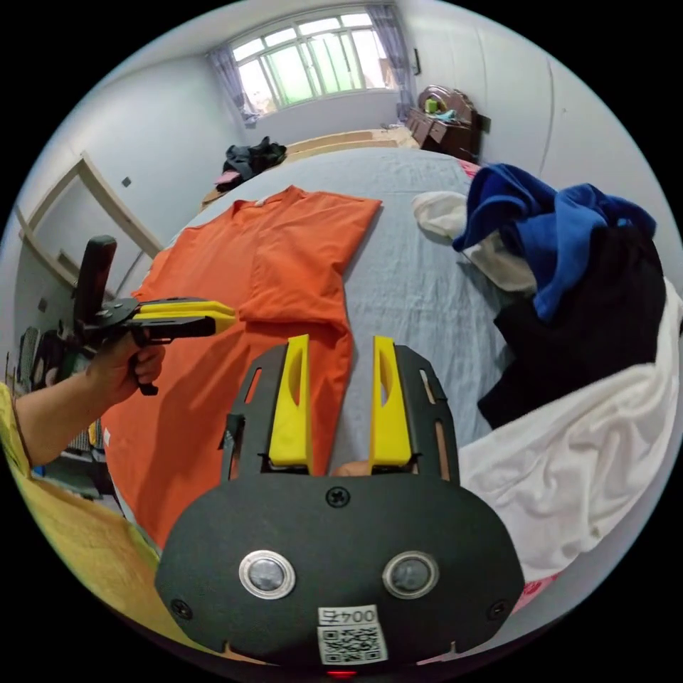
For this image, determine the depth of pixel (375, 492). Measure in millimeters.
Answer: The distance from the camera to pixel (375, 492) is 46 mm.
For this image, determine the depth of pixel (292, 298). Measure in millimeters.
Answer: The distance from the camera to pixel (292, 298) is 263 mm.
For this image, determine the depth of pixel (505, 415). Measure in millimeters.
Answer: The distance from the camera to pixel (505, 415) is 172 mm.
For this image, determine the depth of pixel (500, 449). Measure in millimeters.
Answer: The distance from the camera to pixel (500, 449) is 140 mm.
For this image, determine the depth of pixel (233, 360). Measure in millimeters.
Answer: The distance from the camera to pixel (233, 360) is 277 mm.
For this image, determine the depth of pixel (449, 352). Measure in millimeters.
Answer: The distance from the camera to pixel (449, 352) is 222 mm.
